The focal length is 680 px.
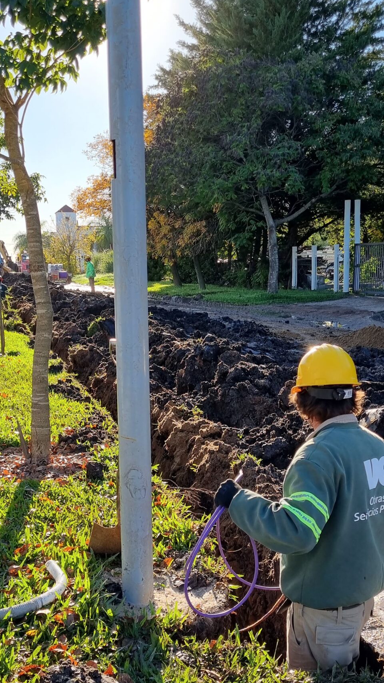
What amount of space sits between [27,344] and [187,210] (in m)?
20.2

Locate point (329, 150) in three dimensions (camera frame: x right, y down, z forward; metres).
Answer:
(5.32, -7.32, 26.99)

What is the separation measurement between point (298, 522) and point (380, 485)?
0.51m

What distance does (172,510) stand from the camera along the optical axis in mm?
5056

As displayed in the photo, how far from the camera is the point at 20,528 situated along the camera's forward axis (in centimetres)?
450

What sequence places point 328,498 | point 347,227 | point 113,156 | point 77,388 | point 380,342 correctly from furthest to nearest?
point 347,227
point 380,342
point 77,388
point 113,156
point 328,498

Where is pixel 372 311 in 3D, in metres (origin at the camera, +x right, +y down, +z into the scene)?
(5.63, -0.92, 21.23)

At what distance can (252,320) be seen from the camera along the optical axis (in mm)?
19912

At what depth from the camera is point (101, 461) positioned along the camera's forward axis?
20.0ft

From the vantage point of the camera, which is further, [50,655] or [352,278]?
[352,278]

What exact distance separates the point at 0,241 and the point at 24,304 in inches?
118

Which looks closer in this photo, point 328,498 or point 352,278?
point 328,498

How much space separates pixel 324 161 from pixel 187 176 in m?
5.54

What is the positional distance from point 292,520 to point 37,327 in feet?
12.7

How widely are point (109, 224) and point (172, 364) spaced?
5507cm

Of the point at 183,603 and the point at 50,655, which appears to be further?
the point at 183,603

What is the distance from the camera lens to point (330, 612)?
9.69 ft

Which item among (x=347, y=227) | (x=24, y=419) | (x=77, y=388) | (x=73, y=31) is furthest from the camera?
(x=347, y=227)

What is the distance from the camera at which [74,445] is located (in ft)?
22.0

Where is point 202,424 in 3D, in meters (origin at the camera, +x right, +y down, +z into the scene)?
(0.10, 0.83, 6.73)

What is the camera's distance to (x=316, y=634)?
9.90ft

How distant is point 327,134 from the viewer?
1057 inches

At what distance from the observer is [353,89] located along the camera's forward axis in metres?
27.2
